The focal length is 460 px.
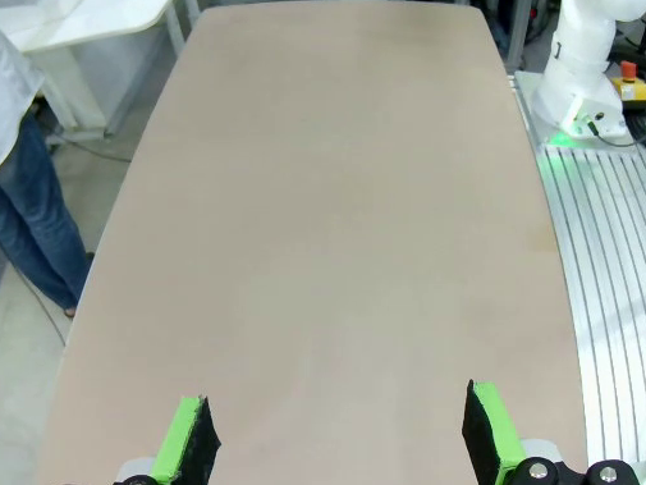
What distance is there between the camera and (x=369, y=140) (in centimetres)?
65.9

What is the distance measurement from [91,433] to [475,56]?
2.753 ft

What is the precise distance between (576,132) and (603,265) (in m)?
0.31

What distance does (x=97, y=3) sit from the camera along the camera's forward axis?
42.61 inches

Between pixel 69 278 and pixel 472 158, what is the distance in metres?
1.22

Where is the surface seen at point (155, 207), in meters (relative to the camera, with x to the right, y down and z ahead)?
(-0.230, -0.049, 0.610)

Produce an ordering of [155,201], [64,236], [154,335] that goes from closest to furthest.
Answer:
[154,335]
[155,201]
[64,236]

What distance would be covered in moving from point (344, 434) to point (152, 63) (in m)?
2.56

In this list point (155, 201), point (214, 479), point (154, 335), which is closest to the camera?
point (214, 479)

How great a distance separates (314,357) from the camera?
479mm

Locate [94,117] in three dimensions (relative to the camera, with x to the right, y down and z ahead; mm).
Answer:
(-1116, -631, 2037)

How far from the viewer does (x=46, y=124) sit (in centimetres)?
222.3

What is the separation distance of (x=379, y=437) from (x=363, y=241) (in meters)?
0.23

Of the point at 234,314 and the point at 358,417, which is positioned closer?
the point at 358,417

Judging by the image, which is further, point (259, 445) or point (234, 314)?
point (234, 314)

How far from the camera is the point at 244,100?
28.65 inches

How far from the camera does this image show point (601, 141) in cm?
83.2

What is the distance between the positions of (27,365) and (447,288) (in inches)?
61.10

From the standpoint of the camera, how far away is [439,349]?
0.47 m

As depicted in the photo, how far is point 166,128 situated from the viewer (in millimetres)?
705

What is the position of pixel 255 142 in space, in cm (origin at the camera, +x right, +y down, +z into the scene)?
(-9.9, -14.8, 66.9)

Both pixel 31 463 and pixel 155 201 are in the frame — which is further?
pixel 31 463

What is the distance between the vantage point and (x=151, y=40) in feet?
7.87
